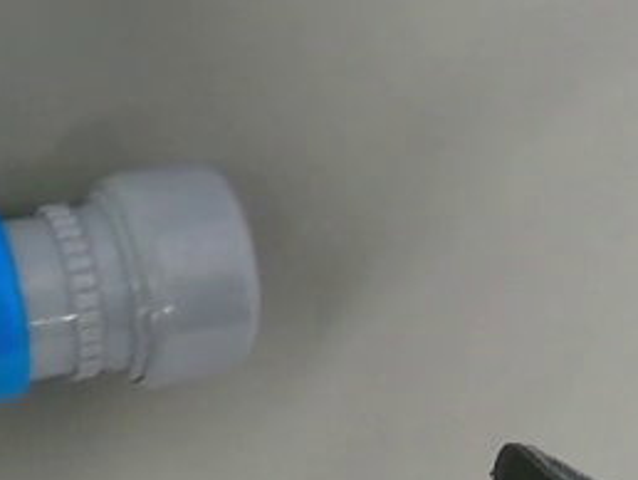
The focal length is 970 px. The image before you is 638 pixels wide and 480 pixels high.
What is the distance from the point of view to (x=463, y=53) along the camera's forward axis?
19.0cm

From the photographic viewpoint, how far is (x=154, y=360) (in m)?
0.144

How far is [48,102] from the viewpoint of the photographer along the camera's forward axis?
0.150 metres

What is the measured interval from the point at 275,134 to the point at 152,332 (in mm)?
48

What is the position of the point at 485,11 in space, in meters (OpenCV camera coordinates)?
(0.031, -0.042, 0.190)

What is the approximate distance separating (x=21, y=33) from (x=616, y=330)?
155mm

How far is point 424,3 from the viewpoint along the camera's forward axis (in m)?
0.182

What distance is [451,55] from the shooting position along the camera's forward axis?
18.8 cm

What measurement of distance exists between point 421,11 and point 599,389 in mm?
107

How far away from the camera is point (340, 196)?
0.184 metres

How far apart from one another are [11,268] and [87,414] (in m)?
0.046

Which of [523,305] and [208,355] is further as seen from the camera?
[523,305]

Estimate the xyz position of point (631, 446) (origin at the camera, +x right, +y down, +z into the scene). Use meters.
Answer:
(0.080, 0.053, 0.251)

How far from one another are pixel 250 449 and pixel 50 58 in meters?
0.084

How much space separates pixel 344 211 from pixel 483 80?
0.038 meters

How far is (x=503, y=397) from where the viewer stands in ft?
0.727

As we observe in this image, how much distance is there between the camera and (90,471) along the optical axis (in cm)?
17.0

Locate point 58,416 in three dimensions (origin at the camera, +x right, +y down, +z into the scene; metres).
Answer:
(-0.046, 0.031, 0.164)

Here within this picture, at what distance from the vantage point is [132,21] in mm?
154
